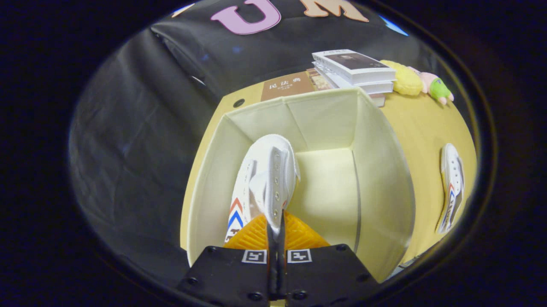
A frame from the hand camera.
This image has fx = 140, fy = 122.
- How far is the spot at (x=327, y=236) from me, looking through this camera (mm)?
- Estimated at 200 millimeters.
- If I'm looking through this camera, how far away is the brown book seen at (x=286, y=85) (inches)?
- Maybe 15.6 inches.
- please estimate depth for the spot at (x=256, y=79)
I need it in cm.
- Roughly 62.4 centimeters from the viewpoint.
